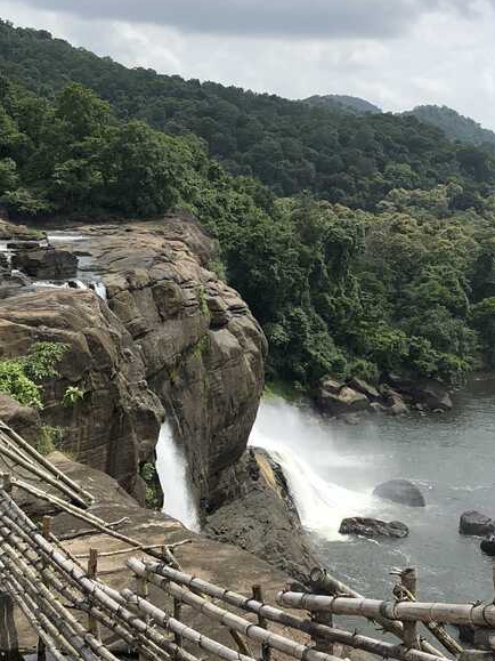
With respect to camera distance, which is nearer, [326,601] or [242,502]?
[326,601]

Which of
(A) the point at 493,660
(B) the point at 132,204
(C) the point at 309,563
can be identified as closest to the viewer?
(A) the point at 493,660

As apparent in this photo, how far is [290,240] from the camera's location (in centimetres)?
5070

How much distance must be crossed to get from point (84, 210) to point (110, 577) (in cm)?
3134

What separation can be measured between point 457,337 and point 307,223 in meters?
11.9

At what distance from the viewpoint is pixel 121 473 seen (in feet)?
63.1

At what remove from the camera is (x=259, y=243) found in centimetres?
4855

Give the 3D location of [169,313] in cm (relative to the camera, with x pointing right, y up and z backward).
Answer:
(-225, 49, -2574)

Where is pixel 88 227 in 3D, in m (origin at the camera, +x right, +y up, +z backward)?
(-6.55, 4.22, -36.74)

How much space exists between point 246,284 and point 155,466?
1104 inches

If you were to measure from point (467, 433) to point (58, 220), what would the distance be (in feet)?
70.9

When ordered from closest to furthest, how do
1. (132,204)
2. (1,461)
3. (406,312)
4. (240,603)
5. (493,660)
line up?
(493,660)
(240,603)
(1,461)
(132,204)
(406,312)

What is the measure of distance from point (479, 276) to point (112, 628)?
61.0 m

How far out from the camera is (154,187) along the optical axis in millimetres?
38885

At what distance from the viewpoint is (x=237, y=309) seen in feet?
99.8

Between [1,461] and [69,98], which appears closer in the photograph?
[1,461]

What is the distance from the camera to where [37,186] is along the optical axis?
40745 millimetres

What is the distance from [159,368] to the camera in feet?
80.2

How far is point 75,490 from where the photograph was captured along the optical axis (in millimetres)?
10647

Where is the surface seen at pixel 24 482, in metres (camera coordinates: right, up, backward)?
(-2.73, -1.85, -10.94)

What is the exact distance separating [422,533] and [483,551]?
6.73ft

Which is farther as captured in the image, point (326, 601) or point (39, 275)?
point (39, 275)

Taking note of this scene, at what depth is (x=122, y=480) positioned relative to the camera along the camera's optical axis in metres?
19.3
